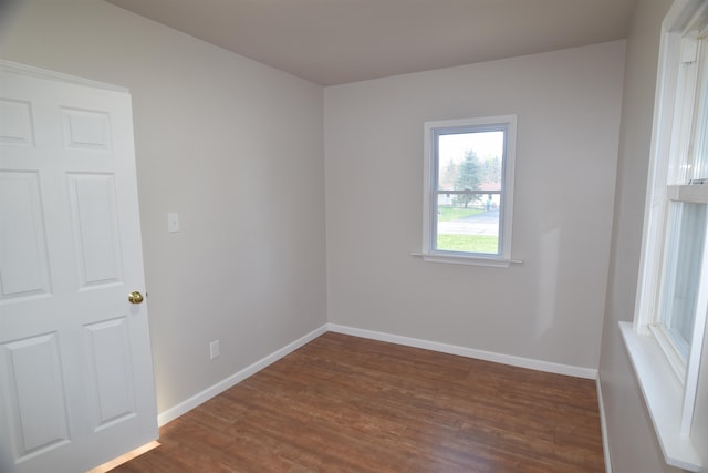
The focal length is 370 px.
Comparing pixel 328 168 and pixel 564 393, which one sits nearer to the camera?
pixel 564 393

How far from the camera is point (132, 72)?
2.22 meters

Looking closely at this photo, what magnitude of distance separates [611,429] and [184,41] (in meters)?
3.52

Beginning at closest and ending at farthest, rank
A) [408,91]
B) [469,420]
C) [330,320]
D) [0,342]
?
[0,342]
[469,420]
[408,91]
[330,320]

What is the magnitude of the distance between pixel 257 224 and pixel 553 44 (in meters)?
2.70

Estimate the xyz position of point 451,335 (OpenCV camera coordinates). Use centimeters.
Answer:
(94, 94, 353)

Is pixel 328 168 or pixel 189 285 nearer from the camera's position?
pixel 189 285

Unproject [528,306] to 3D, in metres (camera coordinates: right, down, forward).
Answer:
(1.51, 0.60, 3.19)

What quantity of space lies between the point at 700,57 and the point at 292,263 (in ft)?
10.1

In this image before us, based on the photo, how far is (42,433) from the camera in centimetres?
186

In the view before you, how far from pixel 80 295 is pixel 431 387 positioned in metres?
2.46

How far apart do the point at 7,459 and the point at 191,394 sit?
1.04 m

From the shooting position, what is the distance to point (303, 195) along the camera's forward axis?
3691 millimetres

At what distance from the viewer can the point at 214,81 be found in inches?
107

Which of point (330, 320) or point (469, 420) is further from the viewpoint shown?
point (330, 320)

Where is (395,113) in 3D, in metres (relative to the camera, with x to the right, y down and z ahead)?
(0.40, -1.18, 3.54)

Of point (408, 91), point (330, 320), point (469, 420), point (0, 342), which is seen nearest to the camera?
point (0, 342)

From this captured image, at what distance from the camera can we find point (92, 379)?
2.03 m

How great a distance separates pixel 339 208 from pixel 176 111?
1.88m

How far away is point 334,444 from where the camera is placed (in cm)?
228

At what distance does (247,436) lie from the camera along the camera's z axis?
7.75 ft

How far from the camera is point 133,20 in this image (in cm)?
220

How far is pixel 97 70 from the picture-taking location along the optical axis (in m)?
2.07
